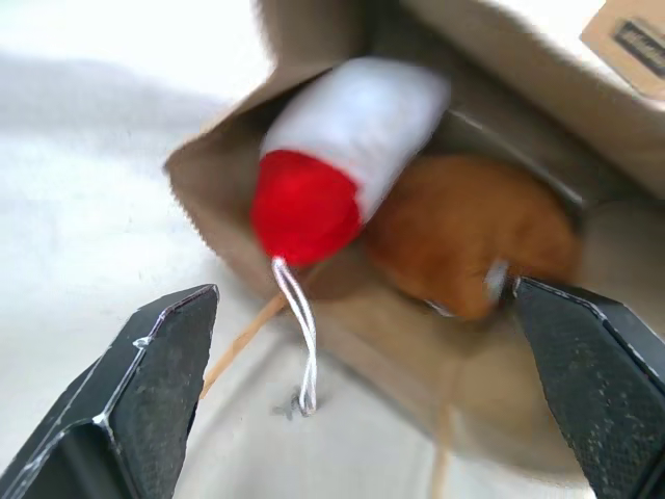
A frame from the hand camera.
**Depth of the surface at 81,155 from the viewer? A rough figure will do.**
about 0.19 metres

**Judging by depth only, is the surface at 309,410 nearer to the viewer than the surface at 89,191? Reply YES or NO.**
YES

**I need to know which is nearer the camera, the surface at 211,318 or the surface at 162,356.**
the surface at 162,356

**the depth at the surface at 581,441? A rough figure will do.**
about 0.07 metres

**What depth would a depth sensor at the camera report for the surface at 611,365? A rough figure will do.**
about 0.07 metres

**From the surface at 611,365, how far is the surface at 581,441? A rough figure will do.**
about 0.02 metres

